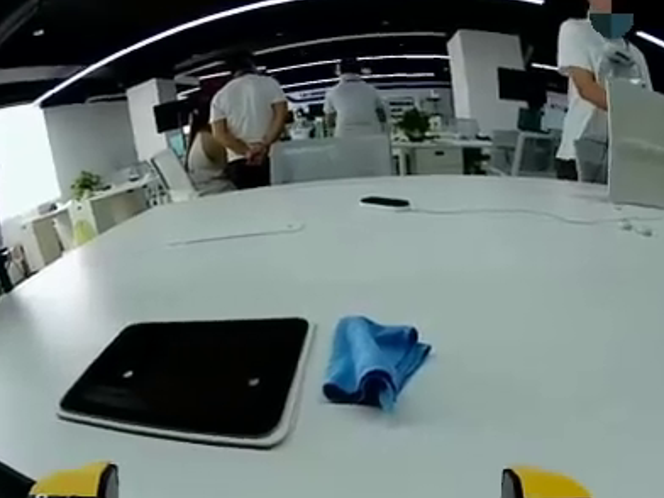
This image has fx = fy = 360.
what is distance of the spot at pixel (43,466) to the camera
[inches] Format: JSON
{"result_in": 6.7}
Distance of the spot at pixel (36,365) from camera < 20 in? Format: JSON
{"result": true}
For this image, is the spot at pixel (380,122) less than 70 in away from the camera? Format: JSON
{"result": false}
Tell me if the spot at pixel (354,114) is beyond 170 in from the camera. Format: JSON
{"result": false}
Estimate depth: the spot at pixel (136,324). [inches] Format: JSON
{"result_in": 14.9}
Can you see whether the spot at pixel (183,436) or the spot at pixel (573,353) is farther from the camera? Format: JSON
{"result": "spot at pixel (573,353)"}
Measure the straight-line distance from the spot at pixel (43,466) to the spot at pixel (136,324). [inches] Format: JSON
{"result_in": 8.8}
